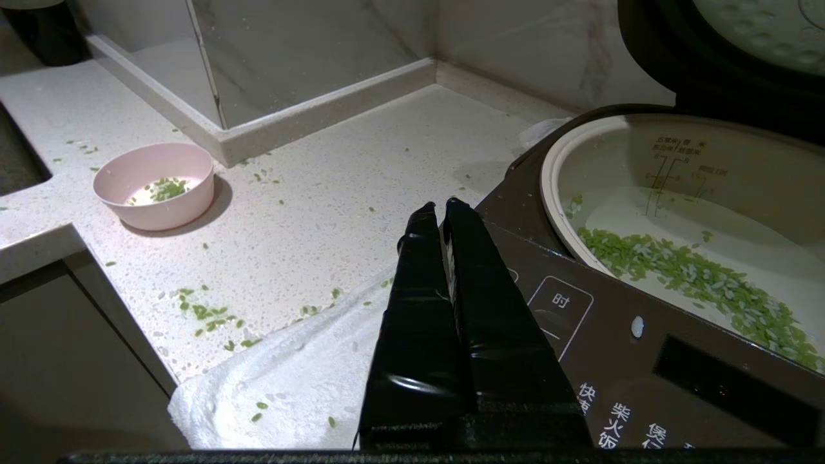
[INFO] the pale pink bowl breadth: 11.9cm
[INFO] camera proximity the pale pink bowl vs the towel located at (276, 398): the towel
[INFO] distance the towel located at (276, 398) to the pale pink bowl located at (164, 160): 33.9cm
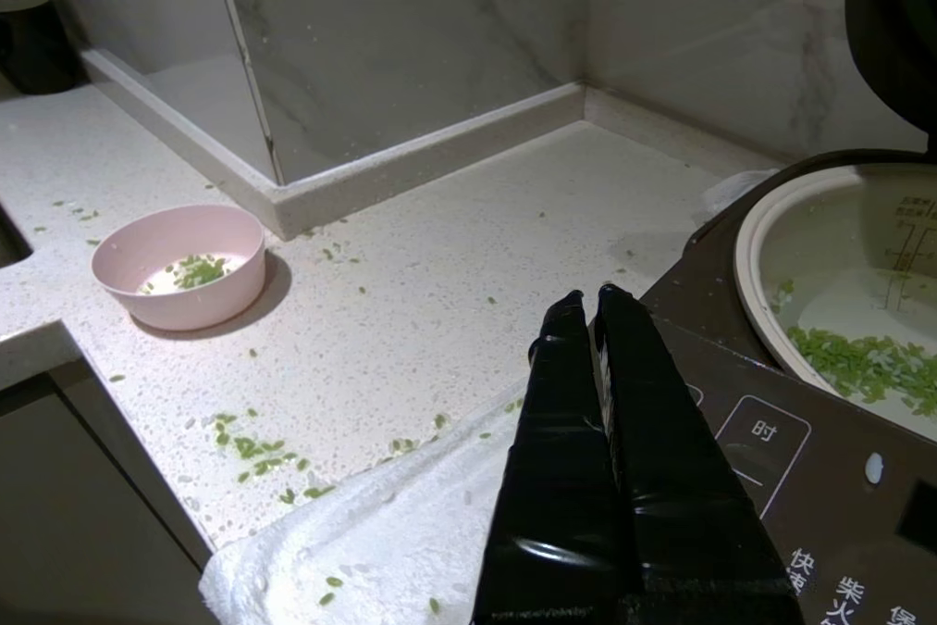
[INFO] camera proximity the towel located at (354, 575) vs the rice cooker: the towel
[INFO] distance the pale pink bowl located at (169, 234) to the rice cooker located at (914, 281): 54.9cm
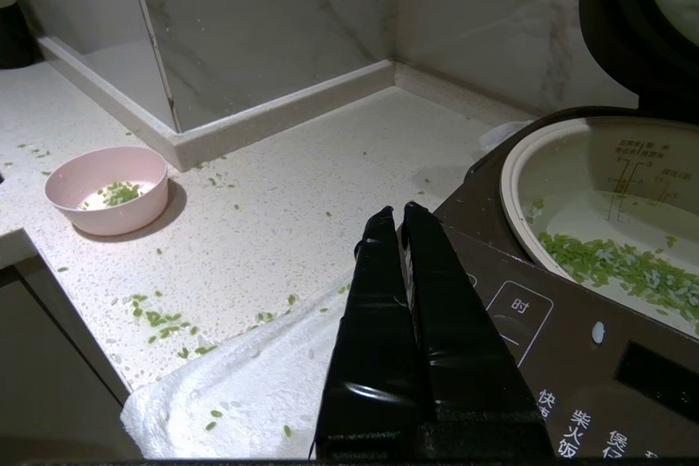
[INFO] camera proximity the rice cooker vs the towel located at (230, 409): the towel
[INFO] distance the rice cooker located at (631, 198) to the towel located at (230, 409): 36.4cm
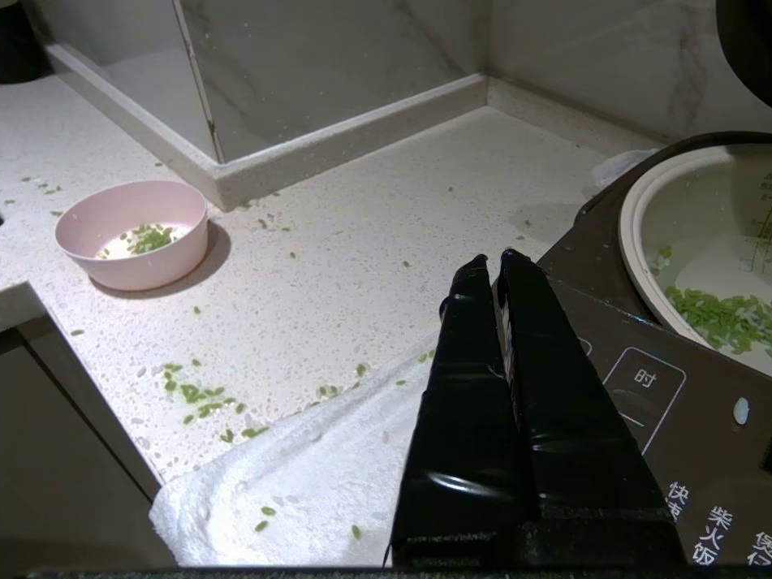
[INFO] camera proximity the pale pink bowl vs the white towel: the white towel
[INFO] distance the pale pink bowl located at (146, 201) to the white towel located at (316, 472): 33.2cm
